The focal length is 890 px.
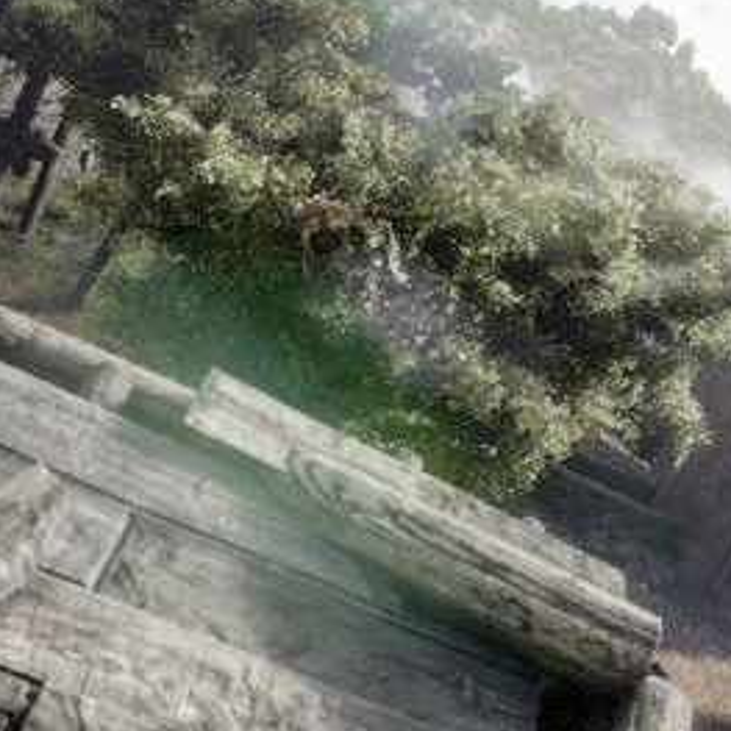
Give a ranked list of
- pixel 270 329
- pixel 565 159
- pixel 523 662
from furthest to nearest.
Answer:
pixel 565 159 > pixel 270 329 > pixel 523 662

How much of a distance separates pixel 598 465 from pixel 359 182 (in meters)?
17.5

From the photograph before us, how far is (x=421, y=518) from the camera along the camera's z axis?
425cm

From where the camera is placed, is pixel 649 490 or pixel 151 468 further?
pixel 649 490

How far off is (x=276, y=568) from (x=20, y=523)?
3.44 ft

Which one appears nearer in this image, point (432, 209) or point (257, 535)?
point (257, 535)

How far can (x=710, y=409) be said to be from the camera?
2512 centimetres

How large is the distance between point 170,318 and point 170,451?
25.1ft

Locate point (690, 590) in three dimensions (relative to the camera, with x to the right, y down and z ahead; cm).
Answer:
(843, 564, 2275)

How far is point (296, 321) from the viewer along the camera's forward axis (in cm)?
1220

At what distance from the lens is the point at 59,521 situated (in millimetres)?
3885

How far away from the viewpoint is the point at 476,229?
1006cm

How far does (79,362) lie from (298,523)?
4.46 feet

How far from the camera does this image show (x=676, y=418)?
53.7 feet

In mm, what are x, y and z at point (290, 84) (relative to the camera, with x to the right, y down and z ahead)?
(-1408, -5629, 17382)

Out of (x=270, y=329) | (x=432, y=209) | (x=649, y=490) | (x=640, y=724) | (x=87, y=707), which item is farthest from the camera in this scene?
(x=649, y=490)

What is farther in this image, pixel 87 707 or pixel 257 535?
pixel 257 535

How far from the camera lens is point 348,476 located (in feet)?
14.3

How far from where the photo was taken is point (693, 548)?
2249cm

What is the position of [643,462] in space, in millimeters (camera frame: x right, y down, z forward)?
(11544, 3841, 36007)

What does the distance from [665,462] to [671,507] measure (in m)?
2.23

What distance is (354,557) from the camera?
13.9 ft

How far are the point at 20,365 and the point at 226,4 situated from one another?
14913 millimetres
